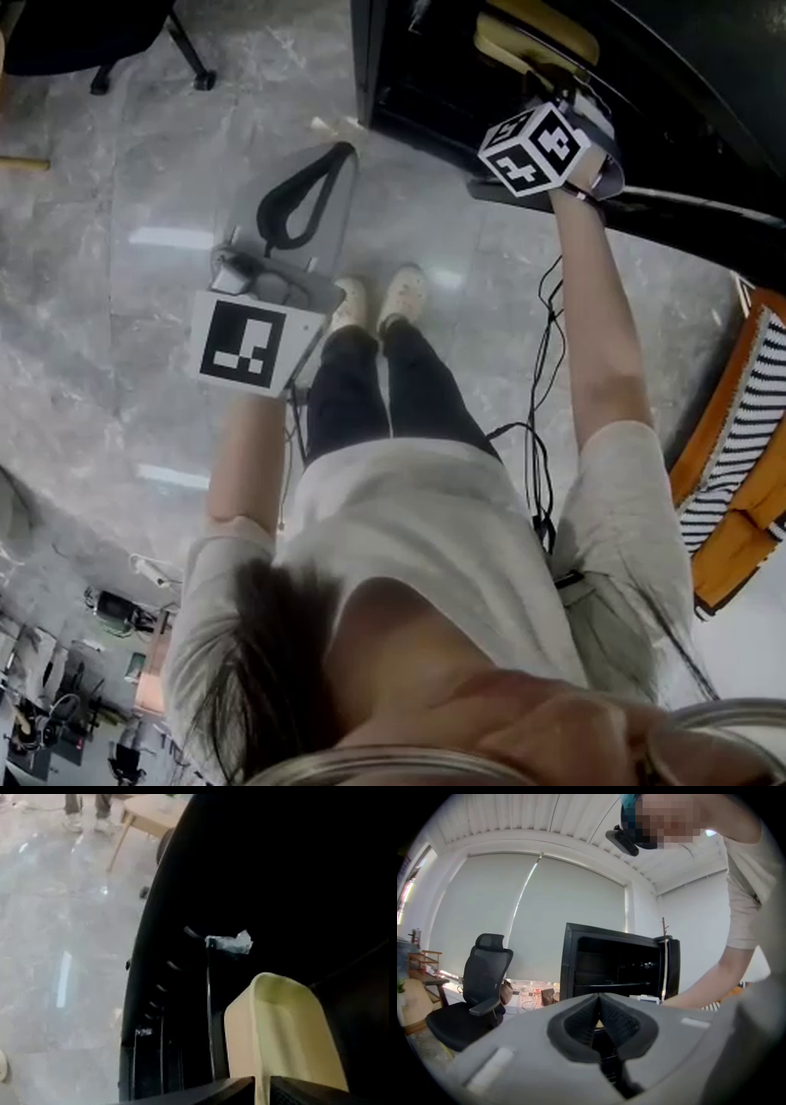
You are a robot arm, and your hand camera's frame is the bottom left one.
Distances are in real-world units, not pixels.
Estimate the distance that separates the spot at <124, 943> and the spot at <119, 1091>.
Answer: Just about 65.5 cm.
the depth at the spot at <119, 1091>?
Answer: About 48.9 cm.
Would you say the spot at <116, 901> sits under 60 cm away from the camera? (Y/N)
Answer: N
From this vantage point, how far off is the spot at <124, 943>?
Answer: That's 95.6 cm.
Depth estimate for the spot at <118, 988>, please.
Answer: It's roughly 80.1 cm from the lens.
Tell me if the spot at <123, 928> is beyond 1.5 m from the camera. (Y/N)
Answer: N
